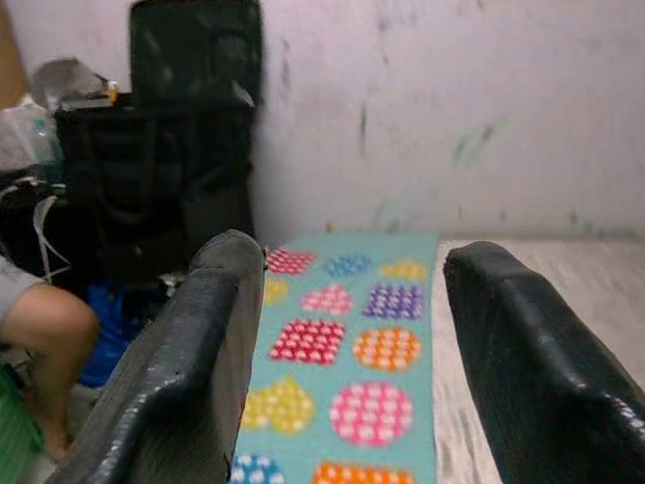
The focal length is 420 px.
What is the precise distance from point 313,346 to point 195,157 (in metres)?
0.538

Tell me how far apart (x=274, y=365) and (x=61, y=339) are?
1.568ft

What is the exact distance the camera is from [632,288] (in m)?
0.922

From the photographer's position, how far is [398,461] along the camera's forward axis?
0.574 metres

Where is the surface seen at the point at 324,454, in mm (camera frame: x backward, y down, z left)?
(-597, 299, -3)

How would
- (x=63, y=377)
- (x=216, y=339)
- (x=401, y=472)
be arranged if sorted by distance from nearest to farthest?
(x=216, y=339) → (x=401, y=472) → (x=63, y=377)

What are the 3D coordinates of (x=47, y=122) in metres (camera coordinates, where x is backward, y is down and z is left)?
(-1.295, -0.372, 0.853)

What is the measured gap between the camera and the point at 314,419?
26.00 inches

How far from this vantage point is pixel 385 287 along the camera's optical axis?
1.017m

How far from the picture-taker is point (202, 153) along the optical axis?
1.027m

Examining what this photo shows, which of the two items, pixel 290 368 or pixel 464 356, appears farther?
pixel 290 368

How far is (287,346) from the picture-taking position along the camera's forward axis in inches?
33.05

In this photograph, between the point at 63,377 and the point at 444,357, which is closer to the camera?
the point at 444,357

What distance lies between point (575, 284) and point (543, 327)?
1.048m

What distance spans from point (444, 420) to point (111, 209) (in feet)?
3.090

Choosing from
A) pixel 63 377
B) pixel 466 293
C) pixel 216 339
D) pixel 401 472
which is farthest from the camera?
pixel 63 377

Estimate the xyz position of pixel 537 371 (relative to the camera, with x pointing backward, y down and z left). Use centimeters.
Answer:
(-6.2, 1.9, -3.2)

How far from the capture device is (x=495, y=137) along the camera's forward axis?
1179 millimetres

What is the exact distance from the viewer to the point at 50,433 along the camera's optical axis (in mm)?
1071

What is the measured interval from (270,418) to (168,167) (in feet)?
2.116

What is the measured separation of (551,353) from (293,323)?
86.9cm

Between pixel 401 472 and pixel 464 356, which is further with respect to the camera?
pixel 401 472

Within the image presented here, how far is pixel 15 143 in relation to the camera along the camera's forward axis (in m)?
1.298
